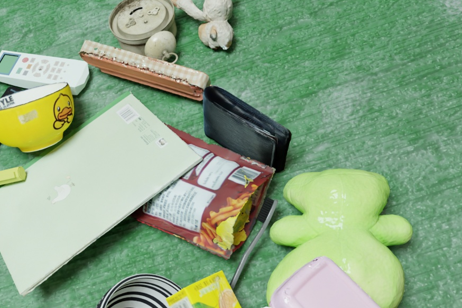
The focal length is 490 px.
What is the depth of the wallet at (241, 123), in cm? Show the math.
Edges: (202, 105), (286, 156)
Physical size ≈ 11.6 cm
Size in pixels = √((286 - 202)² + (156 - 105)²) = 98 px
Depth = focal length × physical size / size in pixels = 490 × 11.6 / 98 = 58.0 cm
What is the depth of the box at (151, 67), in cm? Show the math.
Edges: (80, 50), (205, 87)
Physical size ≈ 17.4 cm
Size in pixels = √((205 - 80)² + (87 - 50)²) = 130 px
Depth = focal length × physical size / size in pixels = 490 × 17.4 / 130 = 65.6 cm
